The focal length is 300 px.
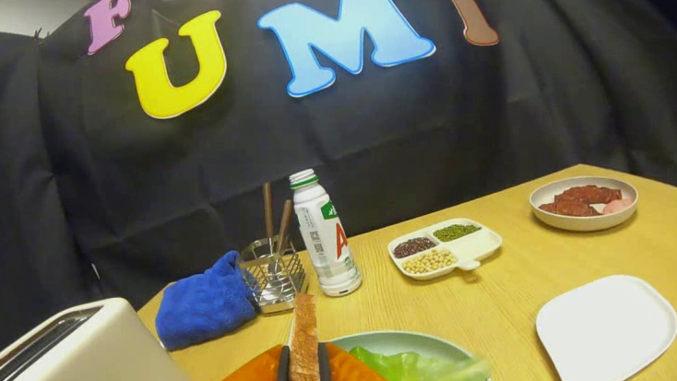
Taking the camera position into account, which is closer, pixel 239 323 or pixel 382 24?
pixel 239 323

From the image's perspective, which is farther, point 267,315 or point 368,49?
point 368,49

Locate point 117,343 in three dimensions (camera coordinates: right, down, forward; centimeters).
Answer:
(-14.2, 10.9, 13.1)

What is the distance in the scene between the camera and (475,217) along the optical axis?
56.0cm

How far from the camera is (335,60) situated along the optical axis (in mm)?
627

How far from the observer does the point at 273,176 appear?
2.215 ft

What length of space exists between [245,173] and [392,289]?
45.3cm

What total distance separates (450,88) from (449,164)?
0.20 metres

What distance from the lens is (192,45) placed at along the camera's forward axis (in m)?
0.63

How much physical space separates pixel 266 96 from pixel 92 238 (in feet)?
2.45

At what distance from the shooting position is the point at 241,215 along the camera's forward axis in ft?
2.27

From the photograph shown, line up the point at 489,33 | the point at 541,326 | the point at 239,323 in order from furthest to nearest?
the point at 489,33 > the point at 239,323 > the point at 541,326

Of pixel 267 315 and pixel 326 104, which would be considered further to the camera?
pixel 326 104

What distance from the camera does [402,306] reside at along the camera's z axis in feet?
1.13

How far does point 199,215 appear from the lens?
69.6 centimetres

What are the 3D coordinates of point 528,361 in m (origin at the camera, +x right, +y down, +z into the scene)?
(0.171, 0.156, 0.179)

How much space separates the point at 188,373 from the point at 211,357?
42mm

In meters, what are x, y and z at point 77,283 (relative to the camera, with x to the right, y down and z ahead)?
(-0.858, 0.320, 0.668)

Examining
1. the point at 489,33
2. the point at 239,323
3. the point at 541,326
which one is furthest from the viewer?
the point at 489,33

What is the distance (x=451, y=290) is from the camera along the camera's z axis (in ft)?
1.13

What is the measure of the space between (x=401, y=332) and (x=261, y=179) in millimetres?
523

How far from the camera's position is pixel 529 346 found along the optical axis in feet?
0.64

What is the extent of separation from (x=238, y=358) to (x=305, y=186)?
0.901 ft
